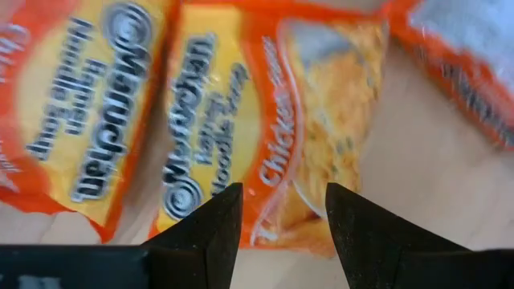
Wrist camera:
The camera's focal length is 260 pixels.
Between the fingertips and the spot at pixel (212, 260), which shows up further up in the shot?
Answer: the fingertips
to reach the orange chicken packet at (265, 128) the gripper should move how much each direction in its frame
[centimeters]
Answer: left by 0.7, then up by 2.1, then forward by 2.5
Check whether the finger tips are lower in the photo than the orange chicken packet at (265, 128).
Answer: yes
